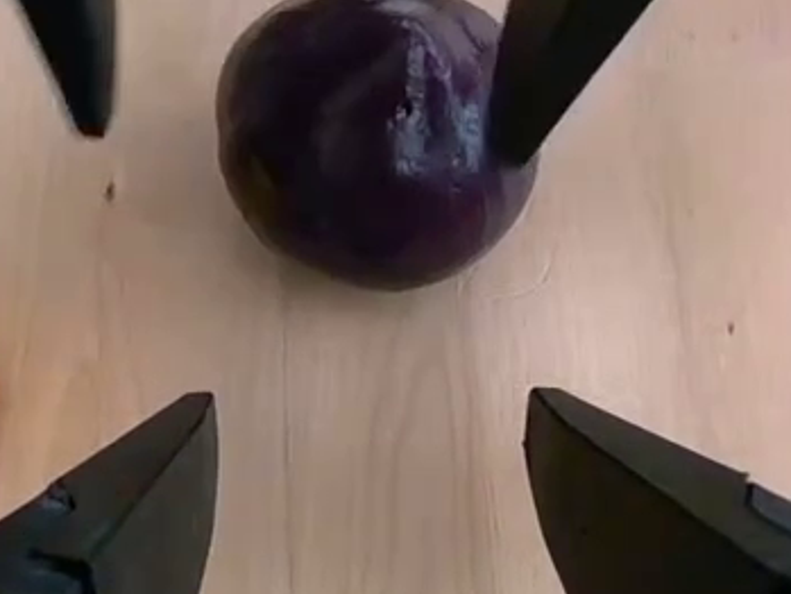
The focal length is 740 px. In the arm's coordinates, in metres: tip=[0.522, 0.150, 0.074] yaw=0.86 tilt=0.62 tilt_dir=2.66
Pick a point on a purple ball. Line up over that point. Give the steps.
Purple ball: at (372, 128)
Going straight down, the gripper lands at: (384, 454)
Error right in the image ≈ 0.002 m
Error up in the image ≈ 0.056 m
Image right, in the arm's axes = (cos(yaw), sin(yaw)) = (cos(0.86), sin(0.86)) = (0.652, 0.758)
Image up, in the arm's axes = (-sin(yaw), cos(yaw)) = (-0.758, 0.652)
Move = error right × image right + error up × image up = 0.002 × (0.652, 0.758) + 0.056 × (-0.758, 0.652) = (-0.041, 0.038) m
Goal = tip + move = (0.522, 0.150) + (-0.041, 0.038) = (0.481, 0.188) m
Length of the move = √((-0.041)² + 0.038²) = 0.056 m
Lined up before moving (within 0.02 m)? 0.056 ≥ 0.02, so no
